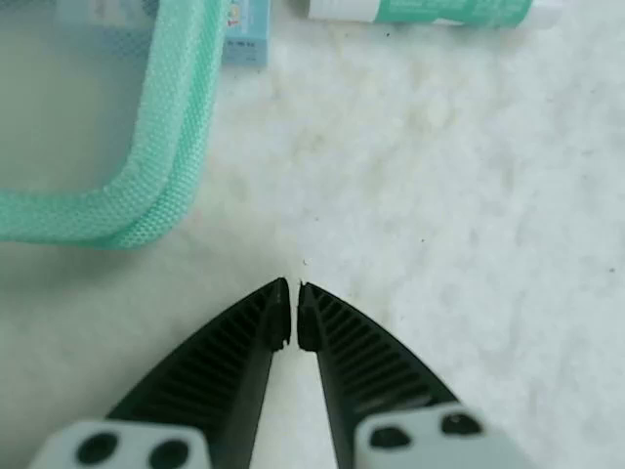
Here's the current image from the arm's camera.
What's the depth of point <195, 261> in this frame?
15.6 centimetres
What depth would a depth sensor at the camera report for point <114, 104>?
15.8 centimetres
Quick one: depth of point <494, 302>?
16.7 centimetres
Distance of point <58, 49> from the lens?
15.7 centimetres
